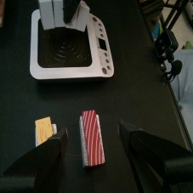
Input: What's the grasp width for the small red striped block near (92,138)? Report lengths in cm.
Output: 3.6 cm wide.
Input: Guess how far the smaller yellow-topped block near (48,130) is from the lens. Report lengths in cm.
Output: It's 21.2 cm away.
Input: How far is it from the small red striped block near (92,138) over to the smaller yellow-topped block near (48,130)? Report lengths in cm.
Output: Somewhere around 7.3 cm.
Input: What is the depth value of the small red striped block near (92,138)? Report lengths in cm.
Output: Estimated at 22.8 cm.
